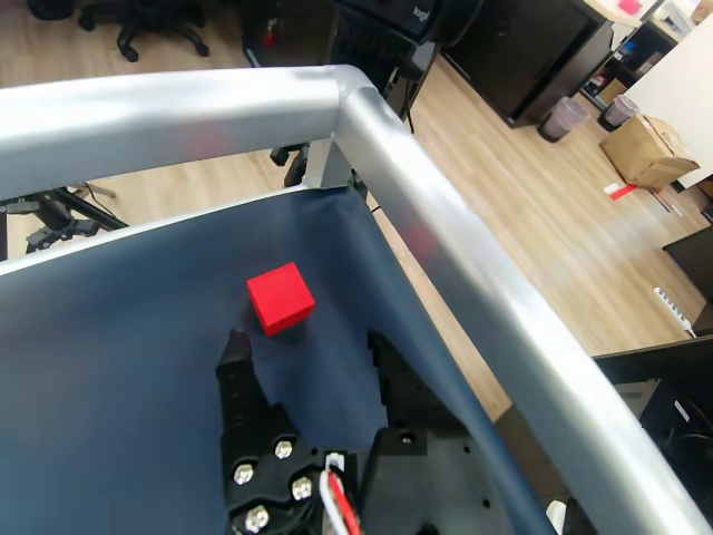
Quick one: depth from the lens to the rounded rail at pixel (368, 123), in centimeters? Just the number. 13.3
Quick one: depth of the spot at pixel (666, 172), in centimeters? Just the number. 225.9
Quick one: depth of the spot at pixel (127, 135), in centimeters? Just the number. 10.5
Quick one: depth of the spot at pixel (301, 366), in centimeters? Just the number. 16.1
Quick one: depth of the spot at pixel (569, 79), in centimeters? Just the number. 208.4
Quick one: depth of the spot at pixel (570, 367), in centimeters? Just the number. 9.6
